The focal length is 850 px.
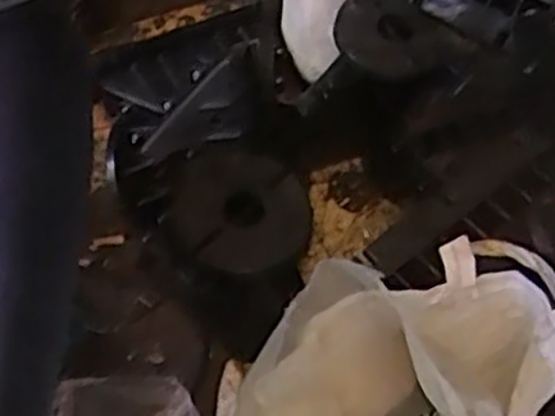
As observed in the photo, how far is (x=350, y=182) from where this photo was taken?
3.102 ft

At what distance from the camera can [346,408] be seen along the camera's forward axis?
659 mm

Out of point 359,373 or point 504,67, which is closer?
point 359,373

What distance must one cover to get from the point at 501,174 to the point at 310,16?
28.5cm

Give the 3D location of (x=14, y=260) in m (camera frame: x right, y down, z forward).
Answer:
(-0.085, 0.017, 0.272)

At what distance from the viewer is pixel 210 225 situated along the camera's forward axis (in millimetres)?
687

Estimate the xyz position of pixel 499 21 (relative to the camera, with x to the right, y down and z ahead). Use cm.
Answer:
(21.4, -18.2, 83.8)

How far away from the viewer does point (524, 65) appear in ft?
2.653

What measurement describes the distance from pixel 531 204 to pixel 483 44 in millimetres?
211

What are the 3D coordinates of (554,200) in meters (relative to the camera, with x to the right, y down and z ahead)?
(0.216, -0.007, 0.689)

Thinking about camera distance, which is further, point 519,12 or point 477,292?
point 519,12

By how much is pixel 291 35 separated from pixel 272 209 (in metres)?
0.330

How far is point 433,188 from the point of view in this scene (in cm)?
76.9

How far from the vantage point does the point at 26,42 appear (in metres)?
0.352

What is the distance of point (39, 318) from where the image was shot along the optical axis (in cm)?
26.7

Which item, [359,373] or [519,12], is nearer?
[359,373]

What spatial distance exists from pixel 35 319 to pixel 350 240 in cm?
65.5

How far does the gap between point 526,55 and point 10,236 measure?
2.090ft

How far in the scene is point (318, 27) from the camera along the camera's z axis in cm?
92.0

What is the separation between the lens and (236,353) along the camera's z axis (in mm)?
768

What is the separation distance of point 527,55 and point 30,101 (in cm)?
58.9
